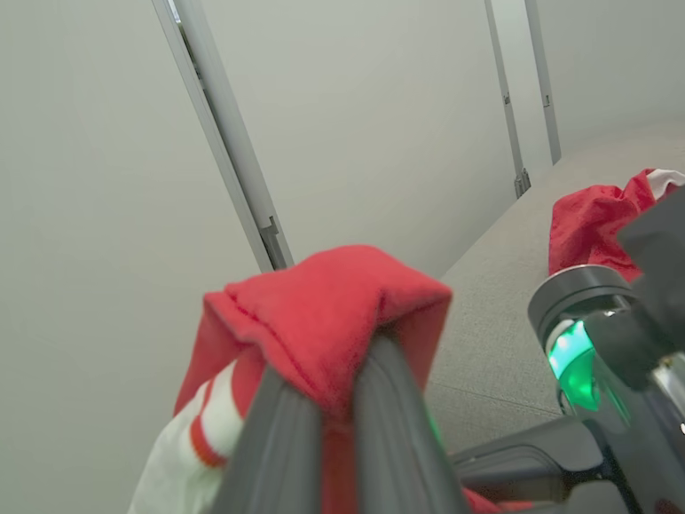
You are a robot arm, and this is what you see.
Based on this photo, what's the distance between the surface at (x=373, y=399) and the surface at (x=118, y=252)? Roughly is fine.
roughly 605mm

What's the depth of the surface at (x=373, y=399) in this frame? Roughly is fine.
roughly 66mm

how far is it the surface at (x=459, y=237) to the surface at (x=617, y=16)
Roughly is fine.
roughly 712mm

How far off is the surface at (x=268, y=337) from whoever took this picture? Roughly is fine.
roughly 78mm

